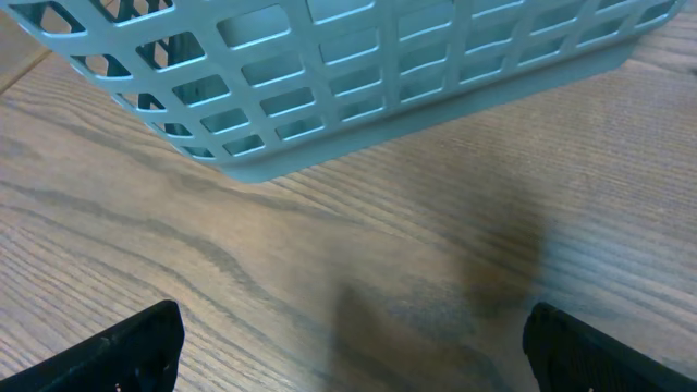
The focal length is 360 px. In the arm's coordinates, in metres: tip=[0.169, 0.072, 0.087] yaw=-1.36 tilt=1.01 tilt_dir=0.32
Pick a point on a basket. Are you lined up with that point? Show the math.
Basket: pixel (274, 83)
Where the gripper would land, going straight down: (380, 364)
Offset right in the image ~ -0.036 m
Offset up in the image ~ 0.107 m
Image right, in the arm's axes = (cos(yaw), sin(yaw)) = (cos(-1.36), sin(-1.36)) = (0.209, -0.978)
Image up, in the arm's axes = (-sin(yaw), cos(yaw)) = (0.978, 0.209)
Move = offset right * image right + offset up * image up = -0.036 * (0.209, -0.978) + 0.107 * (0.978, 0.209) = (0.097, 0.058) m
New position = tip + move = (0.169, 0.072) + (0.097, 0.058) = (0.266, 0.130) m
Distance to move = sqrt(0.097**2 + 0.058**2) = 0.113 m
Lined up (within 0.02 m)? 0.113 >= 0.02, so no
